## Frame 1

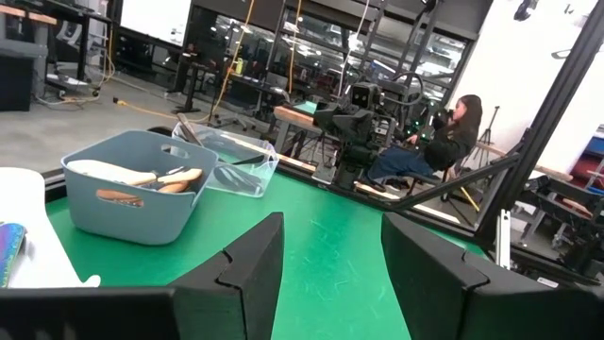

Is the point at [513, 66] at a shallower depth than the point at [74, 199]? nope
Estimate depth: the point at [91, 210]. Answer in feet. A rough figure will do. 1 ft.
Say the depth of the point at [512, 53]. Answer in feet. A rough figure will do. 14 ft, roughly.
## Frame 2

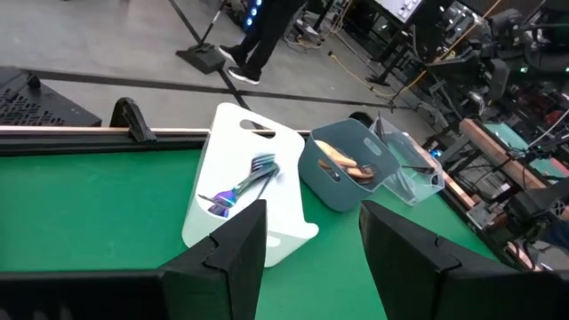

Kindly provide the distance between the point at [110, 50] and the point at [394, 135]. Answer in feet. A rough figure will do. Looks like 6 ft.
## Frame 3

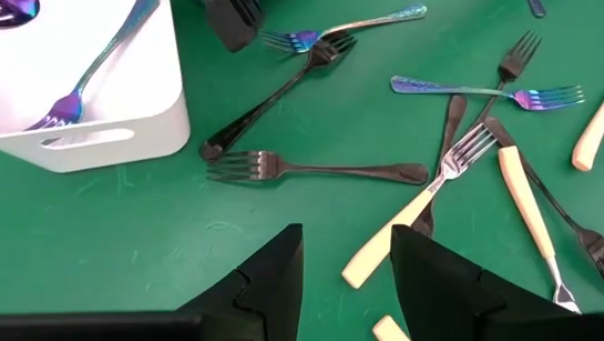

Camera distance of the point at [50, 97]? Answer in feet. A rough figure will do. The camera is 1 ft from the point at [50, 97].
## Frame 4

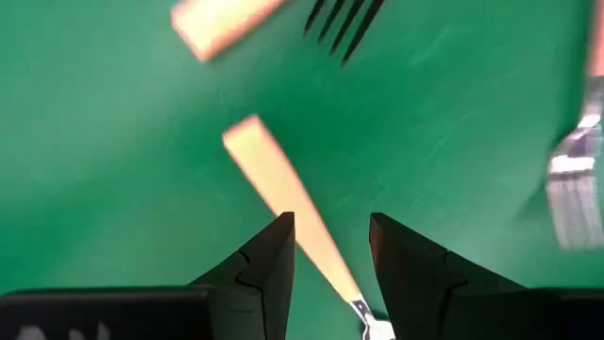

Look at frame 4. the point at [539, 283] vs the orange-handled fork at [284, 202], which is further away The point at [539, 283] is more distant.
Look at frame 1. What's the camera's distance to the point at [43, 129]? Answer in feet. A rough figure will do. 8 ft, roughly.
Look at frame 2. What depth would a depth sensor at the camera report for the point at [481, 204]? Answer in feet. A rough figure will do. Close to 3 ft.
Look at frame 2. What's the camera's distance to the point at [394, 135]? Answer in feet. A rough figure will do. 3 ft.
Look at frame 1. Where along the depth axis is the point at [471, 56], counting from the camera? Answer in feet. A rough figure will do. The camera is 15 ft from the point at [471, 56].
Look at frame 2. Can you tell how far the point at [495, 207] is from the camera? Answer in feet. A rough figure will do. Roughly 3 ft from the viewpoint.
